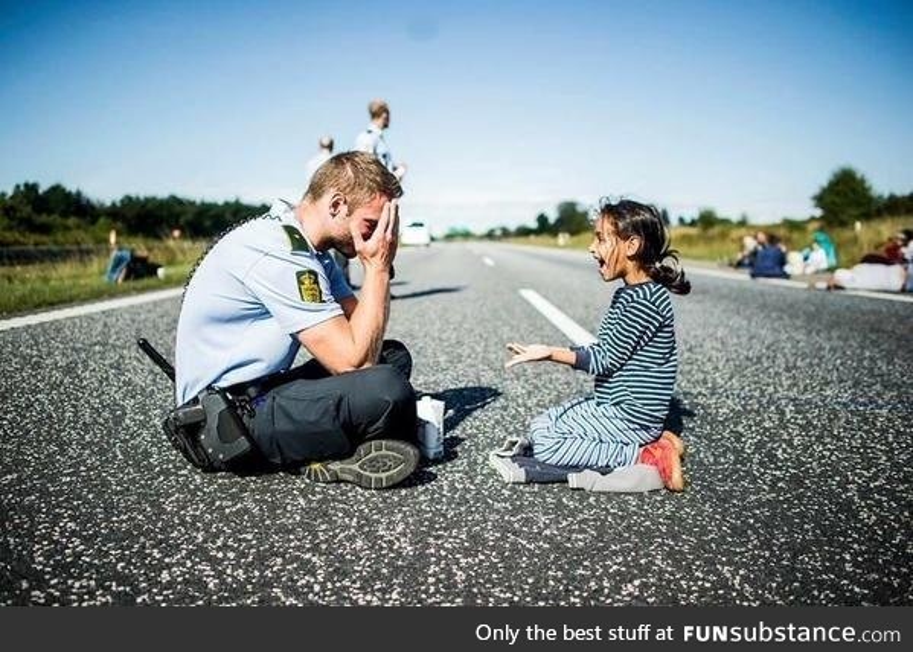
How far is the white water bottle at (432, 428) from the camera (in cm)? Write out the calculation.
Opposite edges: (430, 396), (430, 461)
True size ≈ 28.1 cm
Size in the image = 461 - 396 = 65 px
Focal length ≈ 600 px
Distance = focal length * true size / size in the image = 600 * 28.1 / 65 = 259.4 cm
